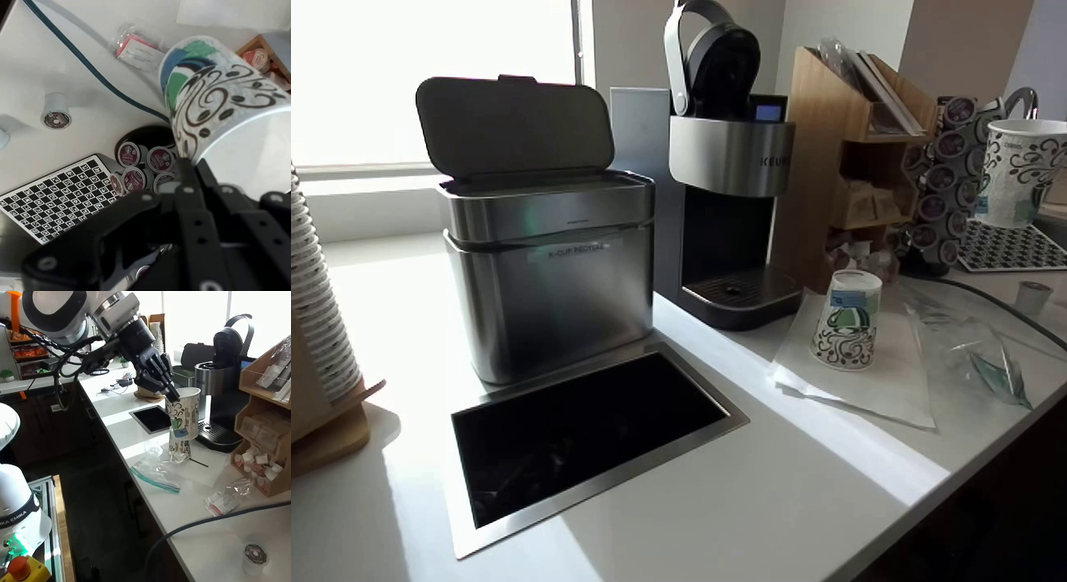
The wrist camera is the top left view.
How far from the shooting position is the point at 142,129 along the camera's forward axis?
601 mm

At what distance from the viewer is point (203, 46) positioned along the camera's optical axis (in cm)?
21.1

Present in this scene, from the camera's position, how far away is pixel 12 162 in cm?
62.5

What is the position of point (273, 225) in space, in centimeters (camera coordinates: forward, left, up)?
(9.7, -4.1, -2.6)

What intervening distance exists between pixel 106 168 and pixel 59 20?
0.350 metres

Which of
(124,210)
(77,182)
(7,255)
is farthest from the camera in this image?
(7,255)

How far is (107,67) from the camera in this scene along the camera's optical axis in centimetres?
47.4

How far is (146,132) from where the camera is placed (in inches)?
23.61

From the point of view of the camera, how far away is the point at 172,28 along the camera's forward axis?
438 mm

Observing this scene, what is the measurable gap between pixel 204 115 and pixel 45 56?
0.350 metres

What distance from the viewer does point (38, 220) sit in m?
0.767

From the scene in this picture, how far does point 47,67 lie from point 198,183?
38.8cm

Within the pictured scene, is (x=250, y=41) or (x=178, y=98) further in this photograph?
(x=250, y=41)

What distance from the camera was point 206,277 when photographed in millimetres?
72

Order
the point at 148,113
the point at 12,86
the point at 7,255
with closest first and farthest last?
the point at 12,86 → the point at 148,113 → the point at 7,255

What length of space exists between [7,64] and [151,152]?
279 millimetres

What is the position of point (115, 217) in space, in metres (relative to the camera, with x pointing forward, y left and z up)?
(0.106, 0.011, -0.026)

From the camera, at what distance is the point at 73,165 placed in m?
0.659

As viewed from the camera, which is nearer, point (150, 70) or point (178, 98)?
point (178, 98)

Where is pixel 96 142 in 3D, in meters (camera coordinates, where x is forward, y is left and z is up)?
(0.617, 0.103, 0.006)

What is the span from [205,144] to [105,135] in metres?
0.466

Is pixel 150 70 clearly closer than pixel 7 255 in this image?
Yes

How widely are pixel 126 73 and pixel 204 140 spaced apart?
361 millimetres
